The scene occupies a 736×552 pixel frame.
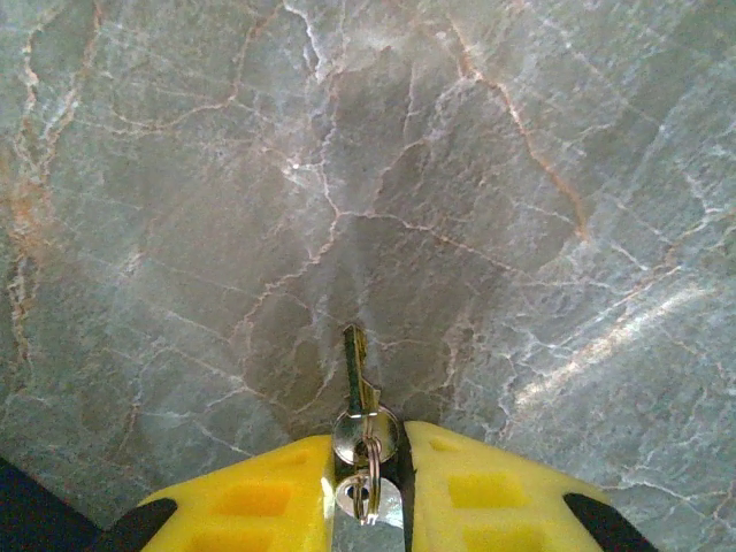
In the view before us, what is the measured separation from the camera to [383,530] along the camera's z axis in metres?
0.099

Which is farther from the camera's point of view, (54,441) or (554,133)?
(54,441)

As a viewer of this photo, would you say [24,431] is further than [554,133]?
Yes

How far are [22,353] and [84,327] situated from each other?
0.016m

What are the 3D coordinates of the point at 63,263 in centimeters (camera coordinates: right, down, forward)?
(-5.8, -0.3, 8.7)

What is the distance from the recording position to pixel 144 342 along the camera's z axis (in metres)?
0.090

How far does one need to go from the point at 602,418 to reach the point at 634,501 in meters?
0.022

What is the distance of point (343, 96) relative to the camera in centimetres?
7.6

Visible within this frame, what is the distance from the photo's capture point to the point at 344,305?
0.281 feet

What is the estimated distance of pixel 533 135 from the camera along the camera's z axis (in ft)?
0.247

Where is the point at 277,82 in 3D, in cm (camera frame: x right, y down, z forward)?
(-1.4, -3.3, 7.6)

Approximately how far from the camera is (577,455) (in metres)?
0.091

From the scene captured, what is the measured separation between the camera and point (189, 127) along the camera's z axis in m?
0.078

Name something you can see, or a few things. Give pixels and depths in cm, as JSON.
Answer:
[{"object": "key", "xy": [354, 370], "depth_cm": 8.8}]

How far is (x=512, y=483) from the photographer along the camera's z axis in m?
0.069

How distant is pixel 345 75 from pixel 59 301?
0.071 metres
